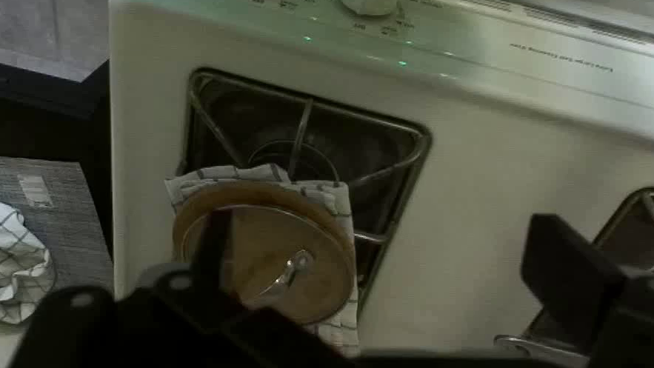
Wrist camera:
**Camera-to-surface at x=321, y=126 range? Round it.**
48 centimetres

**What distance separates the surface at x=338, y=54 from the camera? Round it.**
43 centimetres

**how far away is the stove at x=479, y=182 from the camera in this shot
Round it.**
49 centimetres

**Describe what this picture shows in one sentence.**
A wrist or gripper camera looks down on a white stove, where a round brown lidded item with a metal handle sits on a checkered cloth partly over a burner grate, with the dark gripper fingers in the foreground.

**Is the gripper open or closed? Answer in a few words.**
It is open.

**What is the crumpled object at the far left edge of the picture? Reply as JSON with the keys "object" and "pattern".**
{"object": "cloth", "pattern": "checkered"}

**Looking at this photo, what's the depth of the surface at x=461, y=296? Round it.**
58 centimetres

